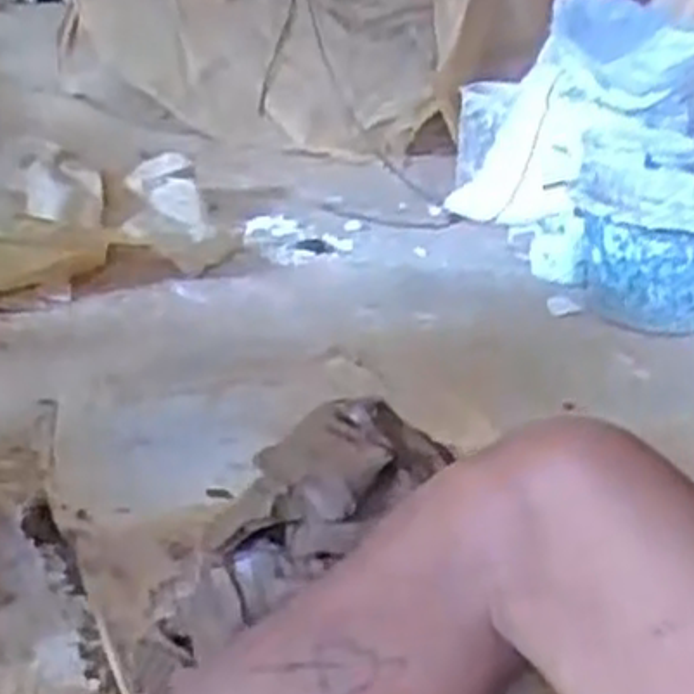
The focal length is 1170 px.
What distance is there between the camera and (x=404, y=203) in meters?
1.872

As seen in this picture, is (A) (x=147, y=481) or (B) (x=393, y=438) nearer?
(B) (x=393, y=438)

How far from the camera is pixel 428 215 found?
5.898 ft

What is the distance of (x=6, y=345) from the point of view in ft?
4.114

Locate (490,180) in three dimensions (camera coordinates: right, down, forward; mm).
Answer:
(219, -252, 1765)

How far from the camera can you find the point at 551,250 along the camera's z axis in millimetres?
1518

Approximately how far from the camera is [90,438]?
1049 millimetres

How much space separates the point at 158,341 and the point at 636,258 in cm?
54.7

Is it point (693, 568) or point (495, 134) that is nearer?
point (693, 568)

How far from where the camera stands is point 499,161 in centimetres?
176.8

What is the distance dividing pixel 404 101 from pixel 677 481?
1.549 metres

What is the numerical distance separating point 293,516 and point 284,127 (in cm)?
141.8

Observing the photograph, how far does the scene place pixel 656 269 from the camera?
132.8cm

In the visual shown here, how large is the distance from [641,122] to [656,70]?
0.109 meters

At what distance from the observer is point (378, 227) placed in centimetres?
174.9

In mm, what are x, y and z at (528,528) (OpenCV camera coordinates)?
(86, 85, 544)

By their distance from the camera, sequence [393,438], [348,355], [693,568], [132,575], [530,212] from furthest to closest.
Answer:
1. [530,212]
2. [348,355]
3. [132,575]
4. [393,438]
5. [693,568]

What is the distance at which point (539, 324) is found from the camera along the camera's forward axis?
4.524ft

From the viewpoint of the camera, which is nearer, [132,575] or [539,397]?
[132,575]

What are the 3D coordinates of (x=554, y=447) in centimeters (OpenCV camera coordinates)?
(10.1, 4.9, 56.2)

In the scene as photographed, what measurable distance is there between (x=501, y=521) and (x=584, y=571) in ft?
0.157

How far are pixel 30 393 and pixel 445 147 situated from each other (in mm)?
1166

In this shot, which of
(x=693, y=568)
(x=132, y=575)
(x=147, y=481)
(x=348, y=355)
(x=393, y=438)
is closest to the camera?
(x=693, y=568)
